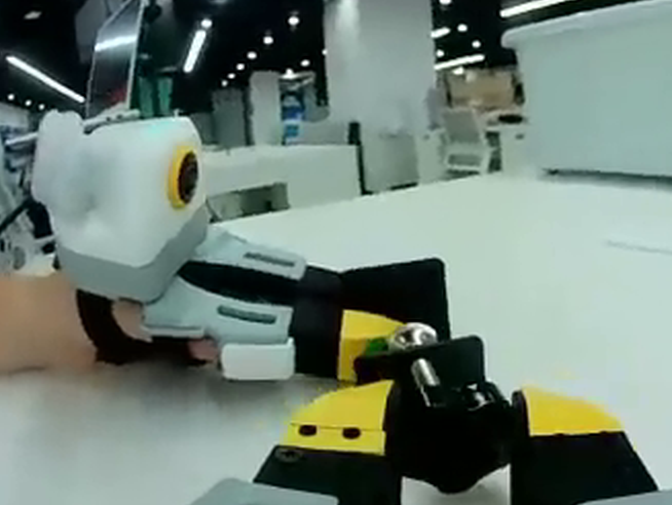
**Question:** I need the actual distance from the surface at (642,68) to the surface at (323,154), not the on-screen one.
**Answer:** 168.9 cm

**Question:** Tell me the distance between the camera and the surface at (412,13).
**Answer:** 428.8 cm

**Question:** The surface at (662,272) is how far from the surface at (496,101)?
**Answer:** 373.0 cm

